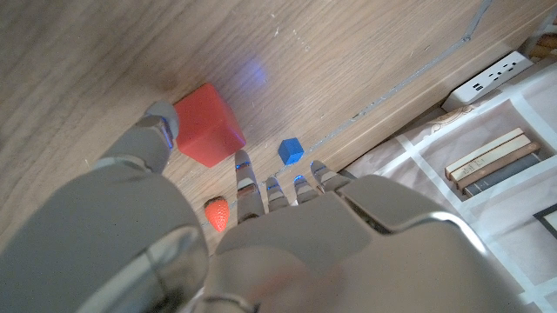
> Of the small blue cube at (291, 151) and the red cube at (207, 126), how many sit further left in the photo than the red cube at (207, 126): none or one?
1) none 2) one
1) none
> If a grayscale depth render shows close things white and distant things black, which would be whiter, the red cube at (207, 126) or the small blue cube at (291, 151)?
1) the small blue cube 2) the red cube
2) the red cube
> If you stood behind the lens, would the small blue cube at (291, 151) be on your right compared to the red cube at (207, 126)?
1) no 2) yes
2) yes
> Suppose a cable pulls the red cube at (207, 126) and the small blue cube at (291, 151) toward the lens at the same speed. Does the red cube at (207, 126) arrive first?
1) yes 2) no
1) yes
